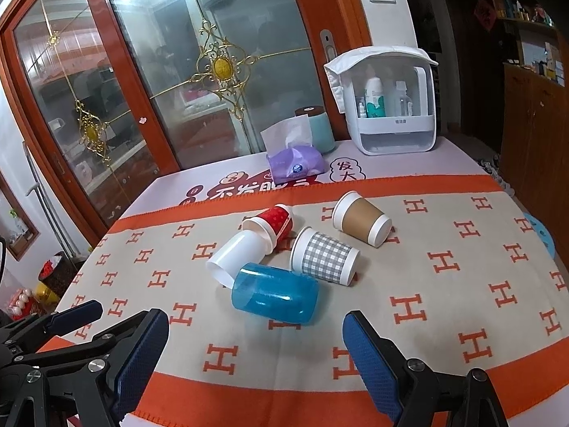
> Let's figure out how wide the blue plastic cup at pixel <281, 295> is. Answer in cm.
6.8 centimeters
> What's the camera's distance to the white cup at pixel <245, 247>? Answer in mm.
409 millimeters
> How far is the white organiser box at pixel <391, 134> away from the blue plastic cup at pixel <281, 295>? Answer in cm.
57.9 centimeters
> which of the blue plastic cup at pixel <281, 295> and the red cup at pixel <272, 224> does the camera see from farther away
The red cup
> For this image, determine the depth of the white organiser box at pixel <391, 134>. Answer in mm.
570 millimeters
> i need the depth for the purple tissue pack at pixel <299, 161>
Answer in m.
0.598 meters
